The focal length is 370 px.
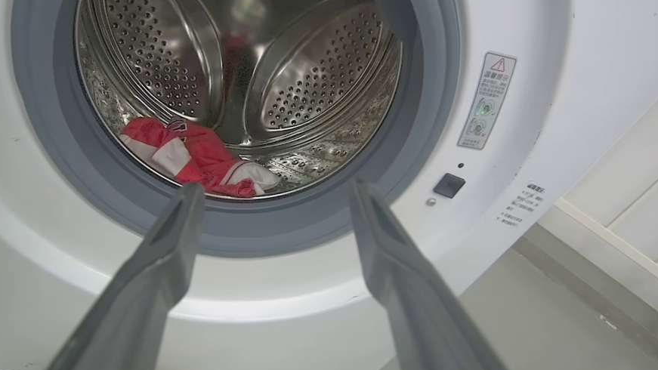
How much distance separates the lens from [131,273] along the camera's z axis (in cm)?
7.5

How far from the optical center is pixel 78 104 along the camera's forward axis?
1.042 feet

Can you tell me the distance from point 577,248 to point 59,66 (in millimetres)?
2100

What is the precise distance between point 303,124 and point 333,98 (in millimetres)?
77

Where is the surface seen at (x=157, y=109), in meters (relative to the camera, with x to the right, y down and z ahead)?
(-0.316, -0.140, 0.651)

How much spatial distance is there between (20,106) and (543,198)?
0.45 meters

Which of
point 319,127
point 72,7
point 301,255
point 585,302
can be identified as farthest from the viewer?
point 585,302

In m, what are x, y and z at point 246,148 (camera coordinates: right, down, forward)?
(-0.162, -0.072, 0.719)

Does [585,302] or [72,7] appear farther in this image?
[585,302]

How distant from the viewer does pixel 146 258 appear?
7.9 centimetres

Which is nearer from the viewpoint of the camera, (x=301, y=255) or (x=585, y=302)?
(x=301, y=255)

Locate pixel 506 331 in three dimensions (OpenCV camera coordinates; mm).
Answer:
(485, 404, 1092)

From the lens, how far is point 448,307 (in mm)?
69

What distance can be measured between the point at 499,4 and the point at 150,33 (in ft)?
1.79

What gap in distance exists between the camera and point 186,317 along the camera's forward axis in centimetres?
39.3

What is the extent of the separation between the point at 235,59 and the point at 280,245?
1.289 feet

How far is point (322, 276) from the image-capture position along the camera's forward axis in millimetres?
415

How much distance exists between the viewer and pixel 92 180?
303mm

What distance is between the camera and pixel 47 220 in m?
0.32

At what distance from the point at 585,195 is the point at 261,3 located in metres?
1.63

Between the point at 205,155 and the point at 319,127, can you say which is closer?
the point at 205,155

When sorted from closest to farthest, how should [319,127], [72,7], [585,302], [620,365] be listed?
[72,7], [319,127], [620,365], [585,302]

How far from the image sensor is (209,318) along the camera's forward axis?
401mm
